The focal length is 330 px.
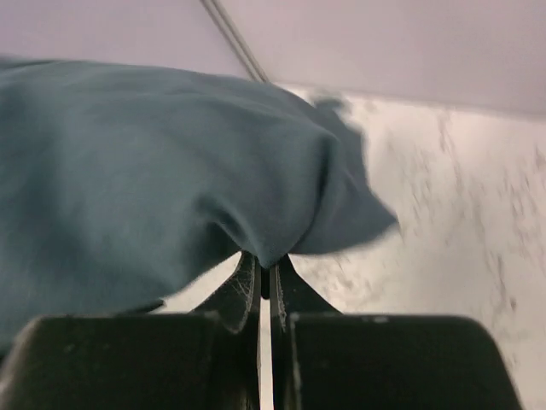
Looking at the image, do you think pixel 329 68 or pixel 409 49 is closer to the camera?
pixel 409 49

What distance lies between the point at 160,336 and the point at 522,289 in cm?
57.1

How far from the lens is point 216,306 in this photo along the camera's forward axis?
0.08 metres

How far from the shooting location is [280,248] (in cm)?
12.2

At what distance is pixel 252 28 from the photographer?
0.79 metres

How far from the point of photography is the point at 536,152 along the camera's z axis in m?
0.54

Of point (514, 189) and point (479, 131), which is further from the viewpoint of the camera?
point (479, 131)

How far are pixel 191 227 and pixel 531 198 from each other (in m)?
0.58

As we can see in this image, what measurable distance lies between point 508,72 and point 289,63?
1.554 ft

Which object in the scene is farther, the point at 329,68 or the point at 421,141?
the point at 329,68

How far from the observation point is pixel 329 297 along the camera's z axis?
585 millimetres

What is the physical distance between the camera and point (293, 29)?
71.6cm

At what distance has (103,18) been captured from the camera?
2.123 feet

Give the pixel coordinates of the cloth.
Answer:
(154,171)

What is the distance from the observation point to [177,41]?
763mm

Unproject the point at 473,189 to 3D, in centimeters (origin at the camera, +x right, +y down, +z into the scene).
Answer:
(34.0, -2.8, 55.7)

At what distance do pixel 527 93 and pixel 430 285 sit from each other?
350 millimetres

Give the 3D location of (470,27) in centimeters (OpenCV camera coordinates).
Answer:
(30.0, -26.8, 49.6)
